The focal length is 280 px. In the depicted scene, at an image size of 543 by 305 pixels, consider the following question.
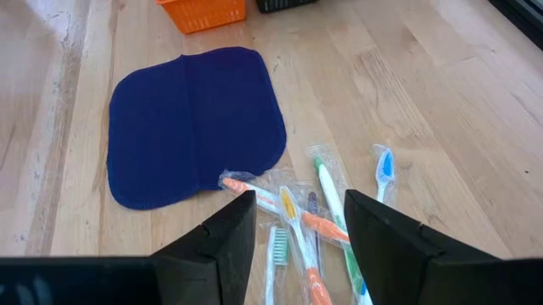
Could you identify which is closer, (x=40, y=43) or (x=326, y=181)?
(x=326, y=181)

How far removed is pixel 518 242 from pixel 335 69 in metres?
0.23

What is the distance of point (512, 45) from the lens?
303mm

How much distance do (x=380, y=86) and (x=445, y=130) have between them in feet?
0.26

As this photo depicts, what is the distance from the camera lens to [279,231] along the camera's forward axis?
23.1cm

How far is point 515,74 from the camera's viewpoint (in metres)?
0.28

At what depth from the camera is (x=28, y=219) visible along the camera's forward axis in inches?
10.37

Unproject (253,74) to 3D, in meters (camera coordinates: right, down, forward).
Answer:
(-0.023, -0.094, 0.321)

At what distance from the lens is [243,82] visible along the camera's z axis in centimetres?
31.7

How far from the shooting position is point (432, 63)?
0.995ft

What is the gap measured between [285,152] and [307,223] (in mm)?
72

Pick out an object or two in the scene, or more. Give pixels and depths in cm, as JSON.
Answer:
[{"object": "dark blue mat", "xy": [191, 123], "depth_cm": 29.6}]

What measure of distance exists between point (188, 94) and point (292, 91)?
4.71 inches

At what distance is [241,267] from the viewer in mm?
78

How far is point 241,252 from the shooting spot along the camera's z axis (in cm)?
7.7

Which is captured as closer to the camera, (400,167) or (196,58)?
(400,167)

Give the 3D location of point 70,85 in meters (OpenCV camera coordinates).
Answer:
(-0.260, -0.089, 0.349)
